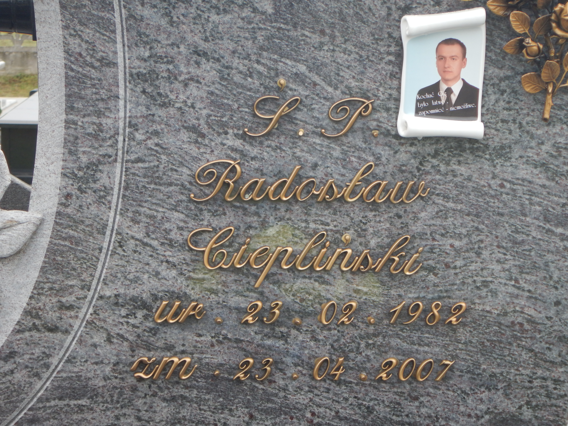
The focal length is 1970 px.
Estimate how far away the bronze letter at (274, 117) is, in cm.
247.4
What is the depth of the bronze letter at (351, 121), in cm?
246.6
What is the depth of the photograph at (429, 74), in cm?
244.4
